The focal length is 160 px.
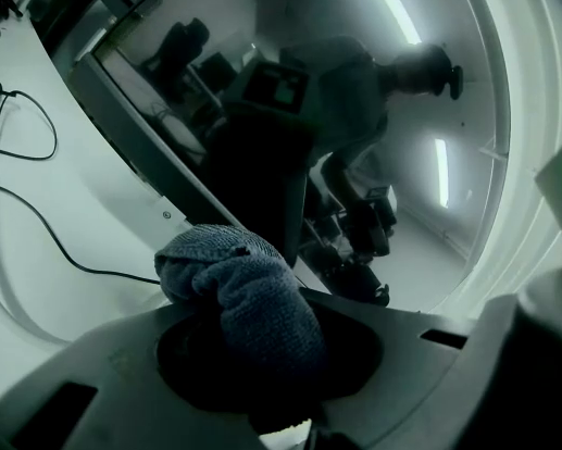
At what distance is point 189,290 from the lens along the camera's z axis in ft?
0.341

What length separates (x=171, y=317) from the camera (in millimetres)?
76

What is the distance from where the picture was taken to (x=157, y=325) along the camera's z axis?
6.7 centimetres

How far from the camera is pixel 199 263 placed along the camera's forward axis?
0.104 meters

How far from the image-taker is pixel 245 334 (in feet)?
0.261

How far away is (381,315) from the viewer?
0.080 meters
